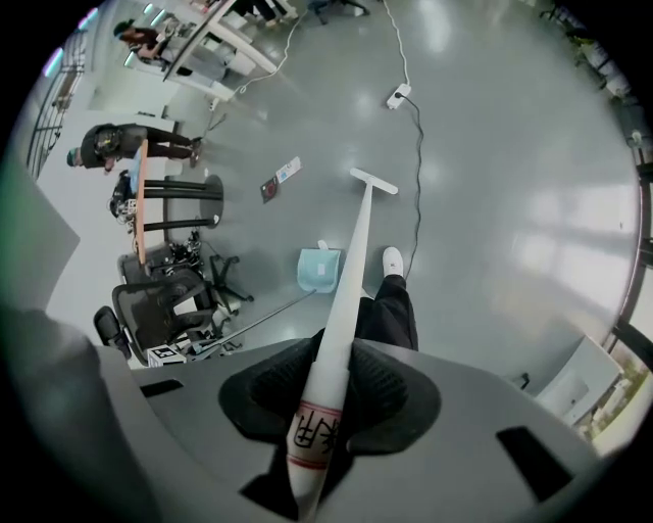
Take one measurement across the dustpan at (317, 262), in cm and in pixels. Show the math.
Actual size ≈ 32.7 cm
Opposite edges: (315, 291), (320, 240)
Apparent size = √((320 − 315)² + (291 − 240)²) = 51 px
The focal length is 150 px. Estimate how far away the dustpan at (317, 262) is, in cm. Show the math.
Depth = focal length × actual size ÷ apparent size = 150 × 32.7 ÷ 51 = 96.2 cm
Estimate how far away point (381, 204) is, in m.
0.779
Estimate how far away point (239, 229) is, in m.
1.255
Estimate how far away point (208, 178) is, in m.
1.353
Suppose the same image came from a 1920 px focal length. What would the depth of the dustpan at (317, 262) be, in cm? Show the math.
Depth = focal length × actual size ÷ apparent size = 1920 × 32.7 ÷ 51 = 1231.1 cm
